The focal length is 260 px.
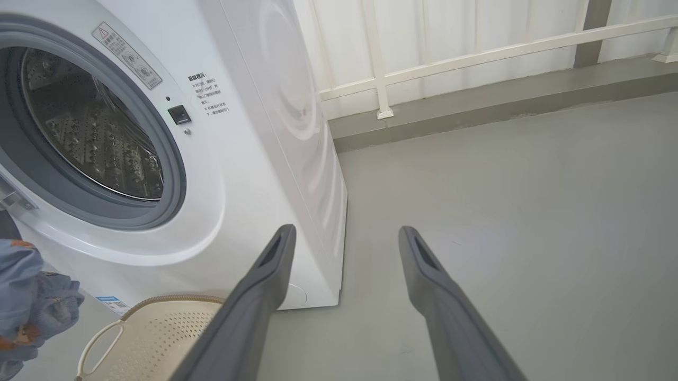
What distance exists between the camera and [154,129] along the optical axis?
34.5 cm

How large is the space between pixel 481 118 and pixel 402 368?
938 millimetres

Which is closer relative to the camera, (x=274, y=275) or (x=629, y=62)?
(x=274, y=275)

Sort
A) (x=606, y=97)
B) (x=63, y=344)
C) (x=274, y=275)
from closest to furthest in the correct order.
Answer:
(x=274, y=275), (x=63, y=344), (x=606, y=97)

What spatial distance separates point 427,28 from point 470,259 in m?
0.89

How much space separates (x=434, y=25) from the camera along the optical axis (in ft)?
3.31

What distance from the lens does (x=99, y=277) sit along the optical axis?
0.54 m

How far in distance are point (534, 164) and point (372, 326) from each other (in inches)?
26.05

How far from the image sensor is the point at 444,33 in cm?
102.0

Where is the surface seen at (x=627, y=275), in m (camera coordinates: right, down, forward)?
(0.523, 0.156, 0.455)

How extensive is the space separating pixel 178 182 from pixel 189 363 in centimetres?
40.3

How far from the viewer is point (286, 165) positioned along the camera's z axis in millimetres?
394

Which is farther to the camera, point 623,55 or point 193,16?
point 623,55

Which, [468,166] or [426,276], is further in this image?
[468,166]

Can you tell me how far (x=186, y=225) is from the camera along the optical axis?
45.0 cm

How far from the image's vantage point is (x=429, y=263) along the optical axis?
9.3 centimetres

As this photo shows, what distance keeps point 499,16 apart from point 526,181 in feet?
2.19

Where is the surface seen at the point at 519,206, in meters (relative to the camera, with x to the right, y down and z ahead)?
(0.451, 0.041, 0.658)

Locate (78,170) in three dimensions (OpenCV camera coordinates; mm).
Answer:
(-503, -39, 486)

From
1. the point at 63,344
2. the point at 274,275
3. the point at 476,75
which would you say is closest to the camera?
the point at 274,275

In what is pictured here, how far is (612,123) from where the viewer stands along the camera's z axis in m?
0.83

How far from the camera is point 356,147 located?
1133 mm

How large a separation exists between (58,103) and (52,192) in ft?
0.62
